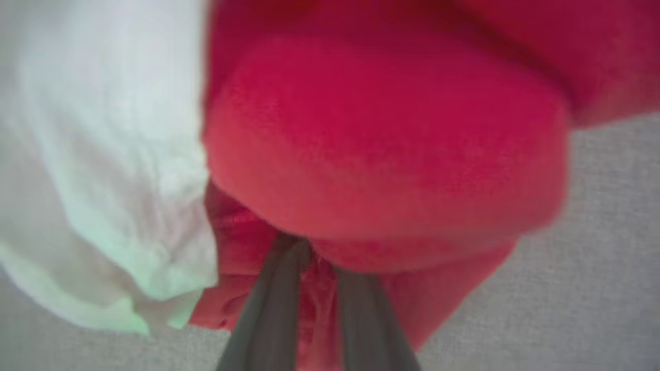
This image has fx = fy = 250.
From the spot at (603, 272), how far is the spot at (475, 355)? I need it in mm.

67 mm.

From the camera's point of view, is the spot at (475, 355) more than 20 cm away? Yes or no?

No.

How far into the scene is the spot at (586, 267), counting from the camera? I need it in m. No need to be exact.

0.10 m.

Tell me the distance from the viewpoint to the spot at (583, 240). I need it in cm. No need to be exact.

10 cm.

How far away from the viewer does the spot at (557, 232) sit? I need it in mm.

103 mm.

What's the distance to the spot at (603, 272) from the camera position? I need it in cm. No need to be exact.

10 cm.

